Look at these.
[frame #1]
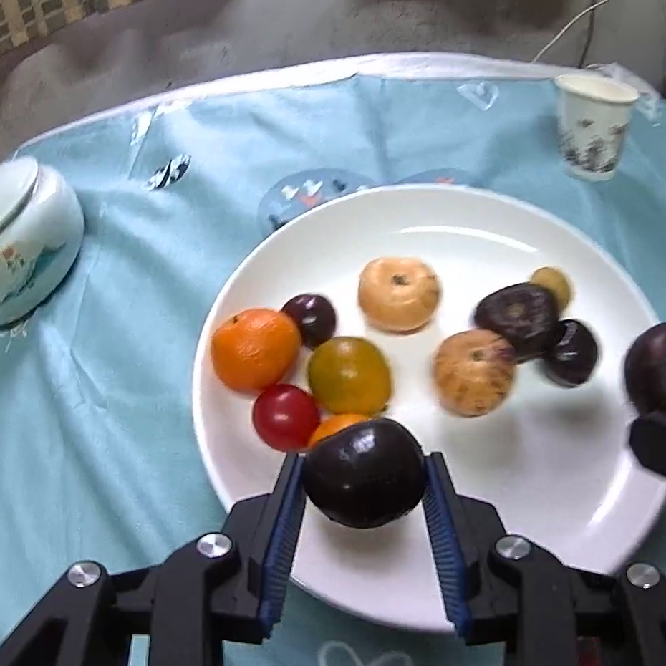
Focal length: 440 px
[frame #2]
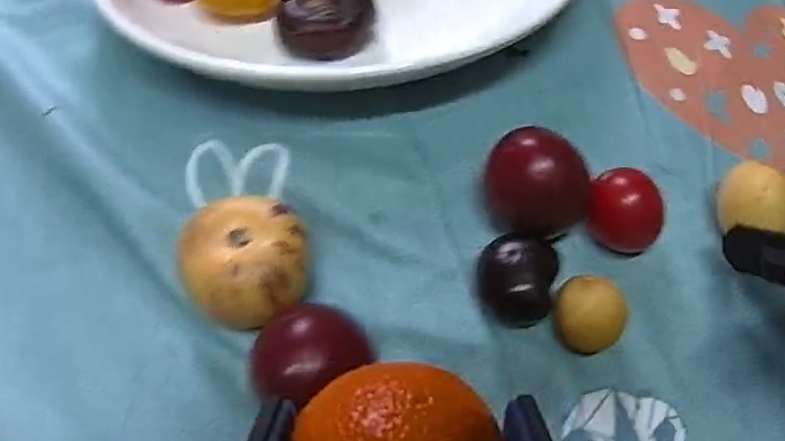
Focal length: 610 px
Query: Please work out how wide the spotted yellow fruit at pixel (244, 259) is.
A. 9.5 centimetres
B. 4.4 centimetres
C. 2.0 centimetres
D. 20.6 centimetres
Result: B
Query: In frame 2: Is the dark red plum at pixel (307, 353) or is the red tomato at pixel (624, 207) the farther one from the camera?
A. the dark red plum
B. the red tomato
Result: B
